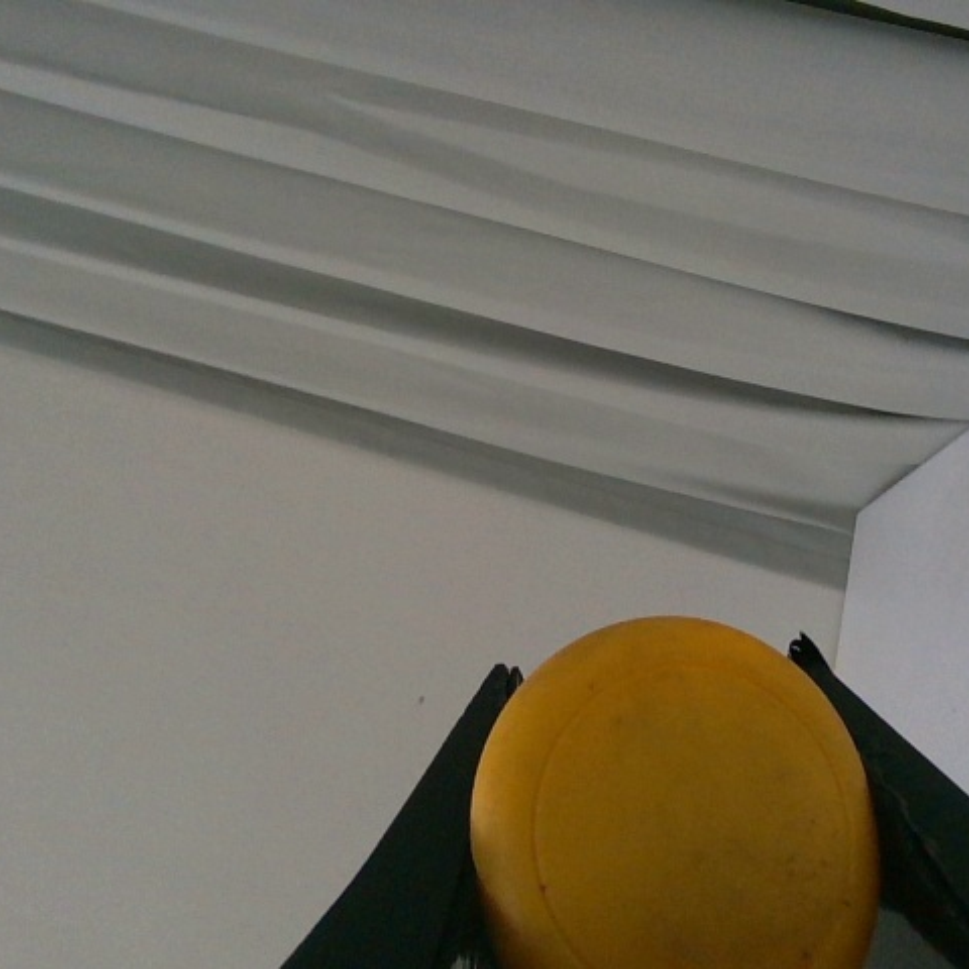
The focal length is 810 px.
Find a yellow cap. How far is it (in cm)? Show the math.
Pixel: (669, 816)
Edge pixels: (475, 793), (867, 793)
Apparent size = 867 - 475 = 392 px
Real size: about 3.5 cm
Distance from the camera = focal length * real size / apparent size = 810 * 3.5 / 392 = 7.2 cm
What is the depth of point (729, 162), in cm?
45.2
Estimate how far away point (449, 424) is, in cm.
89.7
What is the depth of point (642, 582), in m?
0.902
